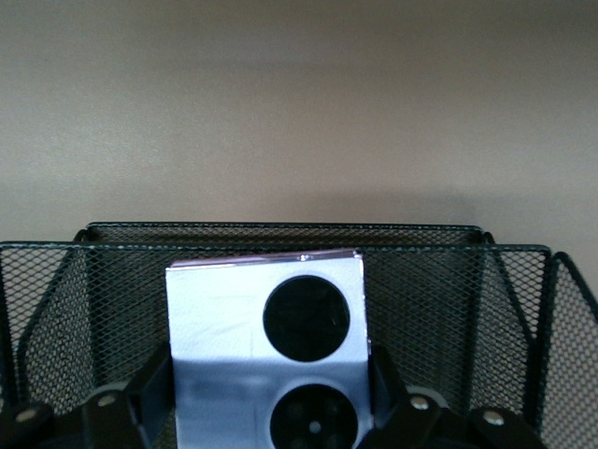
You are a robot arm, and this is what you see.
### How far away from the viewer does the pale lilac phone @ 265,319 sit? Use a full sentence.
The depth at the pale lilac phone @ 265,319 is 13.7 cm.

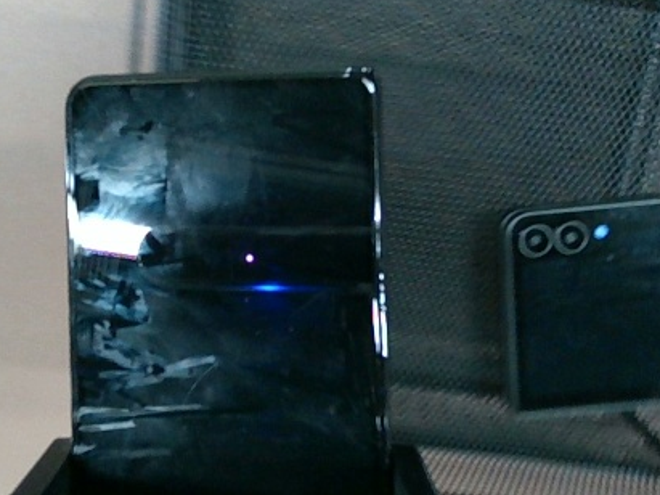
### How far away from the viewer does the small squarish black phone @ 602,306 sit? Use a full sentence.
The depth at the small squarish black phone @ 602,306 is 24.6 cm.

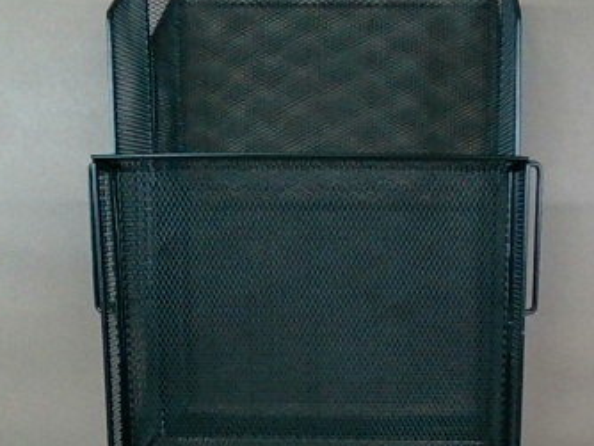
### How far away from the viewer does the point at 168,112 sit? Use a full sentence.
The depth at the point at 168,112 is 54.6 cm.

